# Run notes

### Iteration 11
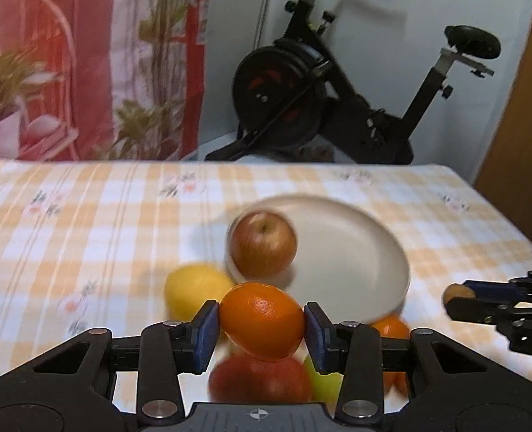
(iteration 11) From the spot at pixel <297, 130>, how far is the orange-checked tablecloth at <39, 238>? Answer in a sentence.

The distance separating the spot at pixel <297, 130> and the orange-checked tablecloth at <39, 238> is roughly 124.1 centimeters.


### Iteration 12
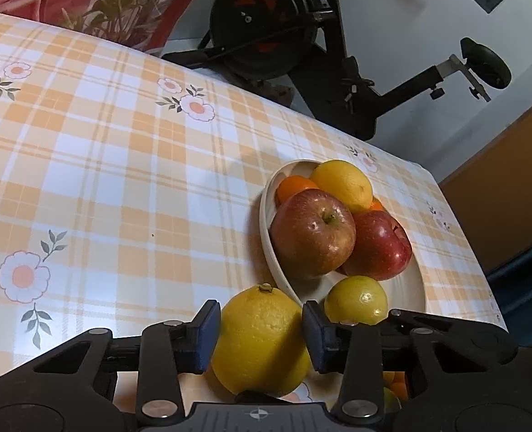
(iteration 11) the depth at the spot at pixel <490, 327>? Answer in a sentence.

In camera coordinates, the spot at pixel <490, 327> has a depth of 31.1 centimeters.

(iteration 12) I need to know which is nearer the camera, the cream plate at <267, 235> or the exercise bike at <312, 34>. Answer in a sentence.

Looking at the cream plate at <267, 235> and the exercise bike at <312, 34>, what sits nearer the lens is the cream plate.

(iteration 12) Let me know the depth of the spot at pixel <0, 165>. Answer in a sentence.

The depth of the spot at pixel <0, 165> is 17.1 centimeters.

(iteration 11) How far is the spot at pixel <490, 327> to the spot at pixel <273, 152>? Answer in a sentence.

Measured in 3D, the distance from the spot at pixel <490, 327> to the spot at pixel <273, 152> is 138.5 centimeters.

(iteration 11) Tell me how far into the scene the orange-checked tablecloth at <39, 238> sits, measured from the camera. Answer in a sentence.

The camera is separated from the orange-checked tablecloth at <39, 238> by 33.0 centimeters.

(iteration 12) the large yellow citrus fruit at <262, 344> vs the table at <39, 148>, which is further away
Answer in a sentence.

Out of the large yellow citrus fruit at <262, 344> and the table at <39, 148>, the one further from the camera is the table.

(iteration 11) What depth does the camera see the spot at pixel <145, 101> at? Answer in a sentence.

The camera sees the spot at pixel <145, 101> at a depth of 82.7 centimeters.

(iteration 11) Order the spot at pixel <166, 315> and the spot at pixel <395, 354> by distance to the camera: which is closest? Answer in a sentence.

For the spot at pixel <166, 315> versus the spot at pixel <395, 354>, closer to the camera is the spot at pixel <395, 354>.

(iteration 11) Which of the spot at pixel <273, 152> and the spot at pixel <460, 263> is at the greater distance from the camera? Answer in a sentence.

Of the two, the spot at pixel <273, 152> and the spot at pixel <460, 263>, the farther is the spot at pixel <273, 152>.

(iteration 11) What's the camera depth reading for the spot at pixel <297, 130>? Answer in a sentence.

The camera sees the spot at pixel <297, 130> at a depth of 143.8 centimeters.

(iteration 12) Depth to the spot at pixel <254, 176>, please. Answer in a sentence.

The depth of the spot at pixel <254, 176> is 31.0 centimeters.

